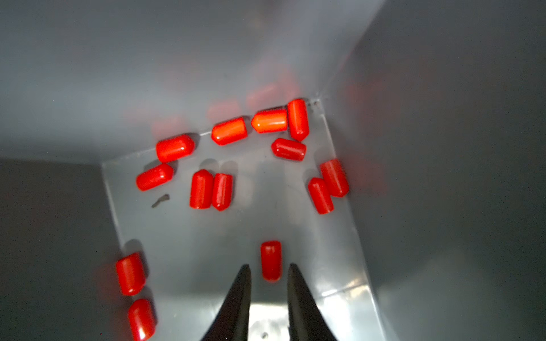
### Estimate the camera's range to pixel <336, 157>. In mm, please.
108 mm

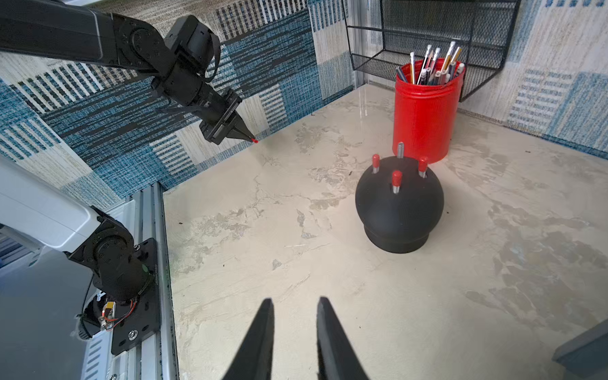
### Estimate the camera's range to pixel <273, 134>. In mm, please.
682 mm

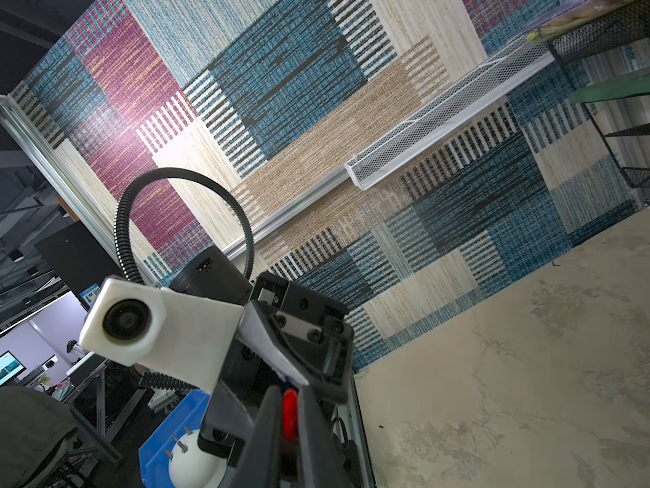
### Estimate the camera's range to pixel <493, 57>. In mm, please.
576 mm

